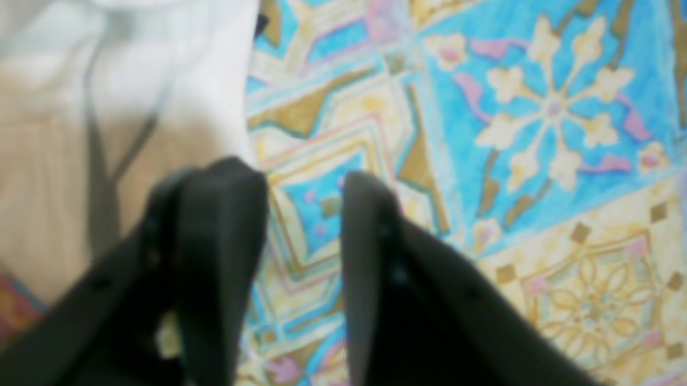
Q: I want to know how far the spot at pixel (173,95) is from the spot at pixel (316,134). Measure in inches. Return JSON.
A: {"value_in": 1.9}
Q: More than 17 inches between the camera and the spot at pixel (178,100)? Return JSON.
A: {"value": false}
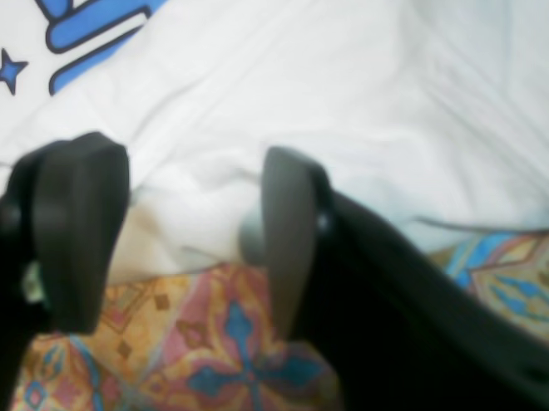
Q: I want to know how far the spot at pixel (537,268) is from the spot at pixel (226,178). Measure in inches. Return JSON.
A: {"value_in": 4.8}
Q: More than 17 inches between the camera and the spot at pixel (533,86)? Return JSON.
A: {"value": false}
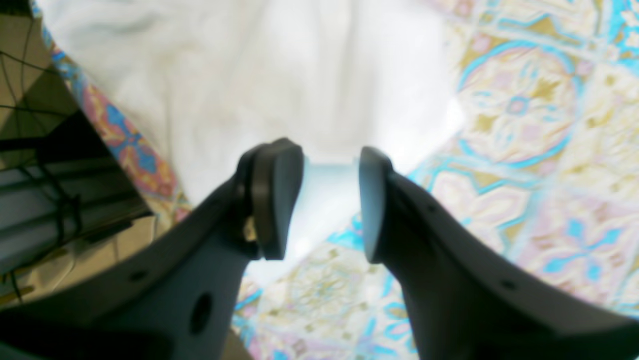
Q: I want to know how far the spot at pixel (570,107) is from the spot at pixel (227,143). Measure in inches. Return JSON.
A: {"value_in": 9.6}
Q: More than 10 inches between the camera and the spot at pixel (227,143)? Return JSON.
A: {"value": false}
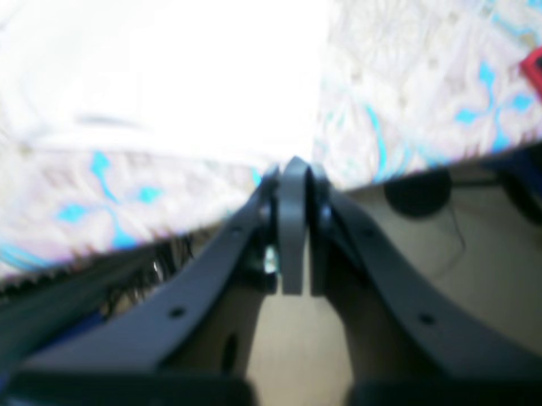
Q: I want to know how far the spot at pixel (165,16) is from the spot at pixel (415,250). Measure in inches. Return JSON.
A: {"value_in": 38.1}
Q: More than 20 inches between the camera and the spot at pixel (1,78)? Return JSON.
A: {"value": false}
